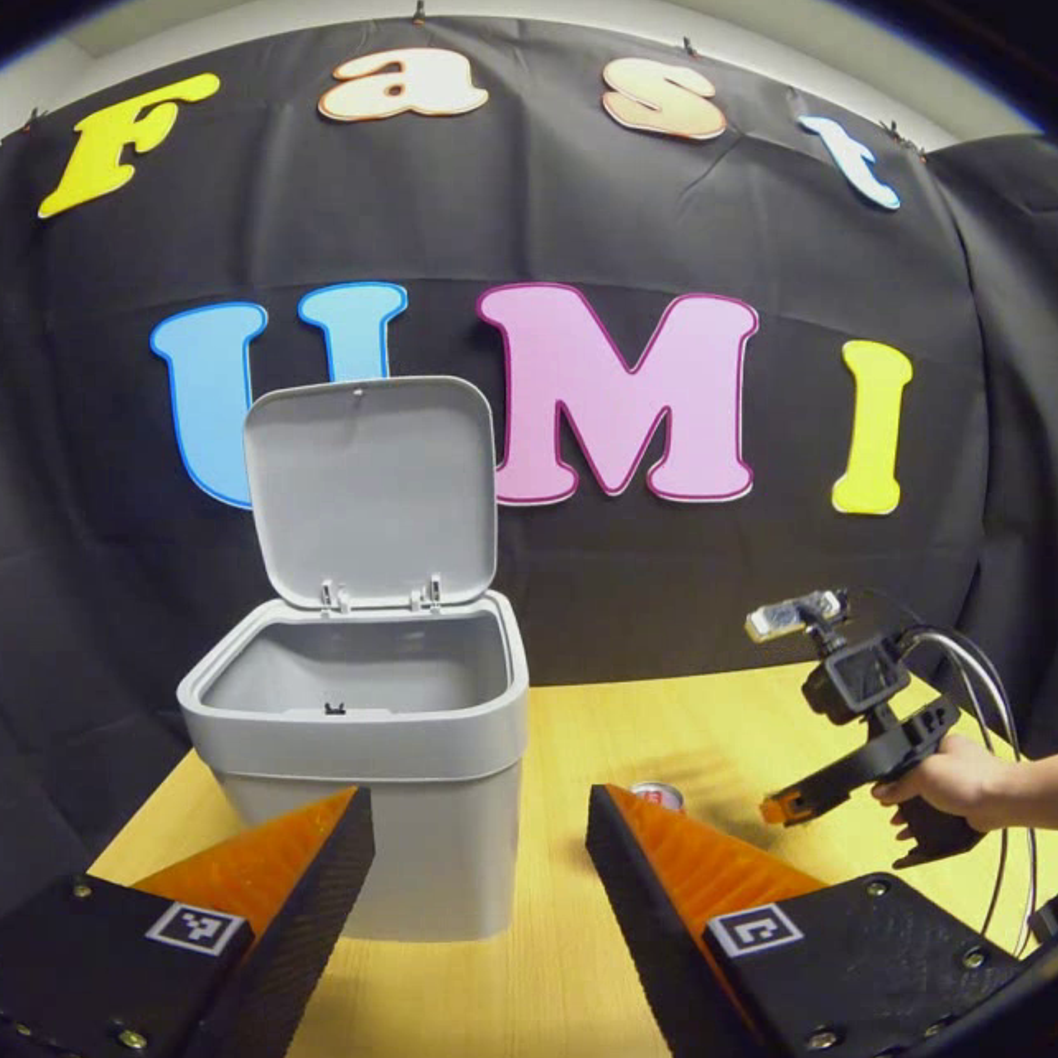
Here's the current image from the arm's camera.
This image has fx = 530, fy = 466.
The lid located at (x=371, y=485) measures 19.6 centimeters across.
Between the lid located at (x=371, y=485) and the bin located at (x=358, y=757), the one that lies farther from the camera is the lid.
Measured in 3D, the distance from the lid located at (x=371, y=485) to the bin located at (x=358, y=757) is 24.0 centimeters.
